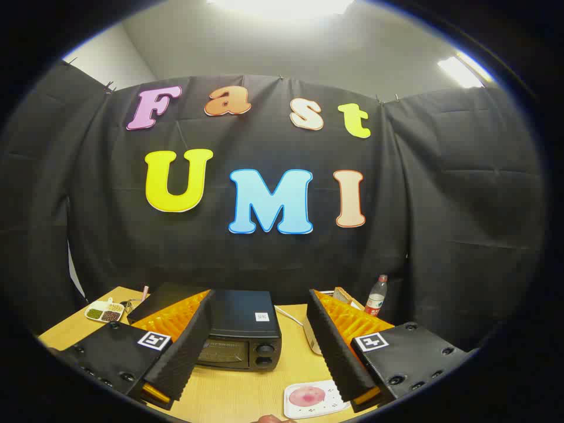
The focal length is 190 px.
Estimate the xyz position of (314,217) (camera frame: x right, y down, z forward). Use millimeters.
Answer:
(139, 30, 796)

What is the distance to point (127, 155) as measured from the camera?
24.24 inches

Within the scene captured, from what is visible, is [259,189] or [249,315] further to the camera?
[259,189]

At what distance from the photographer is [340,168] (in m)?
0.83

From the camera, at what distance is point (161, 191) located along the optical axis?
2.176 ft

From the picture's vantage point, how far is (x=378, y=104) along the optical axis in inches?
35.50

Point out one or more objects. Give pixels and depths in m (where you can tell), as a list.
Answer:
- plate [295,409]
- oven [239,332]: 0.291 m
- table [239,393]

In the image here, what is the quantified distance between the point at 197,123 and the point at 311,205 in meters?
0.67

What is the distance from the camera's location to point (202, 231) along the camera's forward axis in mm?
699

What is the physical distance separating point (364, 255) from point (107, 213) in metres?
1.26

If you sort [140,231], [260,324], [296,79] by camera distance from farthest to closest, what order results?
1. [296,79]
2. [140,231]
3. [260,324]

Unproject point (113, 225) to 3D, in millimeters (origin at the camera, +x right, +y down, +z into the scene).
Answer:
(-751, 70, 592)

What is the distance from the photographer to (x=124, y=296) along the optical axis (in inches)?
19.87

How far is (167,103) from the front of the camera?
0.66m

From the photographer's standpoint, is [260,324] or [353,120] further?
[353,120]

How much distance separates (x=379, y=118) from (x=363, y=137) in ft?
0.84

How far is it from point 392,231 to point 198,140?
1042 mm

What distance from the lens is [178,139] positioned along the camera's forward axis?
0.68 metres
